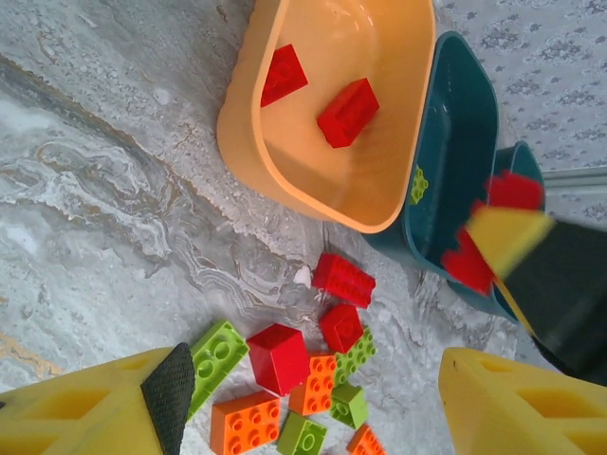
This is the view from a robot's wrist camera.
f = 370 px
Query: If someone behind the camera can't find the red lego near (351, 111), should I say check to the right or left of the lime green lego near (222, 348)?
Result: right
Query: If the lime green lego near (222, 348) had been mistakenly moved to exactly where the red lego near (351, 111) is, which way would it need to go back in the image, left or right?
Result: left
